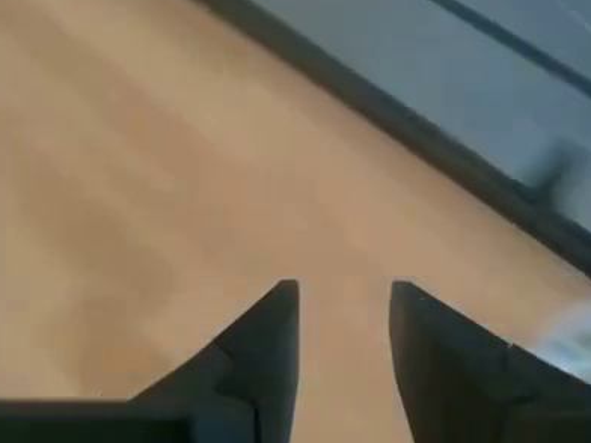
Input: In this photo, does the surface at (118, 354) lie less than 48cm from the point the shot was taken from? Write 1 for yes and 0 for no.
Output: 1
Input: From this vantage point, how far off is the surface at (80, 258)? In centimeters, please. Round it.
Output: 34cm
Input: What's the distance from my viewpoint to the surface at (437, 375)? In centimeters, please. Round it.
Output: 8cm
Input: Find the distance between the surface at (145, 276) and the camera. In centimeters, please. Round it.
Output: 34cm
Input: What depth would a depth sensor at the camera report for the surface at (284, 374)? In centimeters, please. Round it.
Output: 8cm
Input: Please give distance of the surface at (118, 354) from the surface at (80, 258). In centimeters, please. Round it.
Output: 7cm
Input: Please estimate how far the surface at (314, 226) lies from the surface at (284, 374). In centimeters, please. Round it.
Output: 29cm
